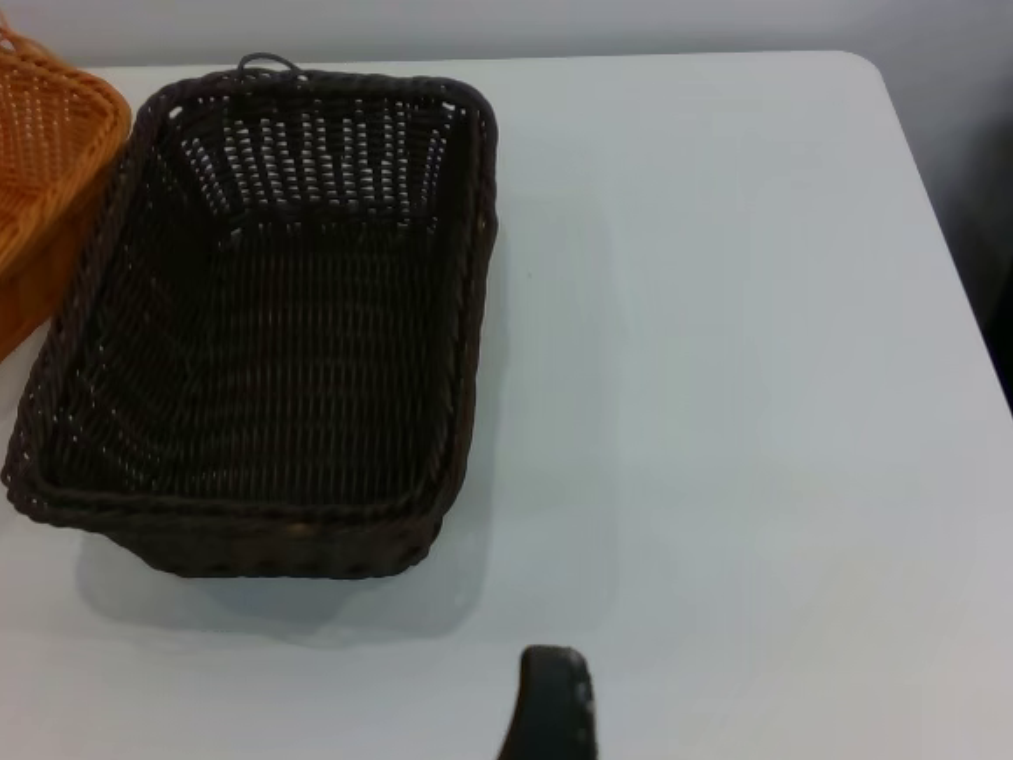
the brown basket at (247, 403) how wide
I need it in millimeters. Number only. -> 204
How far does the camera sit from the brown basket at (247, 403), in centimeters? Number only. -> 59
